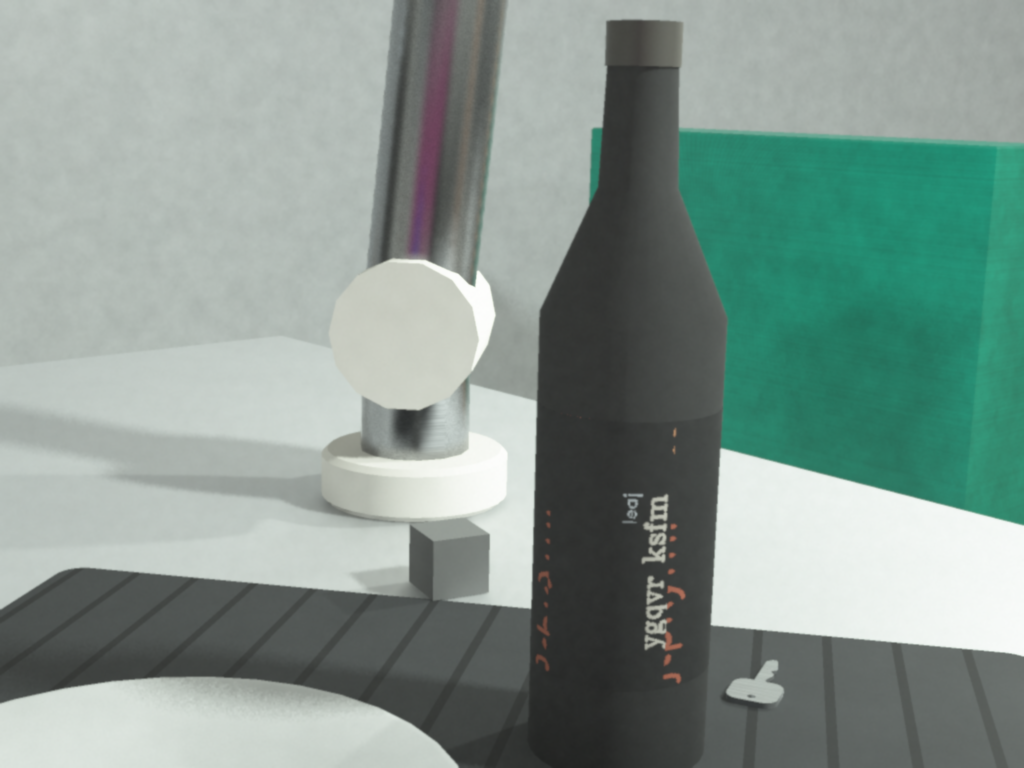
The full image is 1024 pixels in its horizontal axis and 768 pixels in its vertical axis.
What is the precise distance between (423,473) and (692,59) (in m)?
3.97

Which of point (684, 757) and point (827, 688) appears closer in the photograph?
point (684, 757)

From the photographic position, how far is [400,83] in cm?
89.0

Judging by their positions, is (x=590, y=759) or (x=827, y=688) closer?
(x=590, y=759)

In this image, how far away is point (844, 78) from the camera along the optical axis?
4961 mm

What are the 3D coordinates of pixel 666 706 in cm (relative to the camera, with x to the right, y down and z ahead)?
(6.2, 13.0, 57.1)

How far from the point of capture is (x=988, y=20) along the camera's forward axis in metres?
5.21

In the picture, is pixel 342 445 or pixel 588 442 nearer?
pixel 588 442

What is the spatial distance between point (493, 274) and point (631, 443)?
3.95m

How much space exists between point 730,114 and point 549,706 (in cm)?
437.8

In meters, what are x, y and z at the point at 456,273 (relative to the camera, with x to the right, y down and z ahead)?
(-0.036, -0.071, 0.915)

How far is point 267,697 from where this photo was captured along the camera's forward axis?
60.2 centimetres

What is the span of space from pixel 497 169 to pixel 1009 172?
7.726 ft

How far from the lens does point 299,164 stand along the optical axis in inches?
162.32

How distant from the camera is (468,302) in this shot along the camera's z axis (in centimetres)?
89.1

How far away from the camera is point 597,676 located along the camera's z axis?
0.57m

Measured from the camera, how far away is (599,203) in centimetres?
55.4
